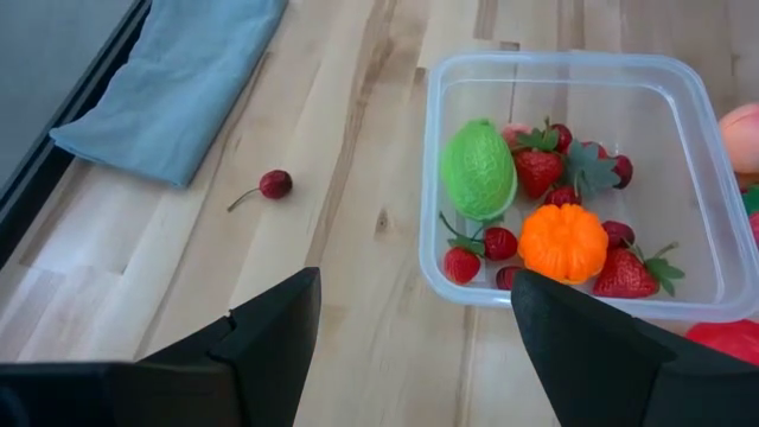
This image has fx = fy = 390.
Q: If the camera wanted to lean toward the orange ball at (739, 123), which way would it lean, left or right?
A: right
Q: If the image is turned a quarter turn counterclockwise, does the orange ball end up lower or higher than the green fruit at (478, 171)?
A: higher
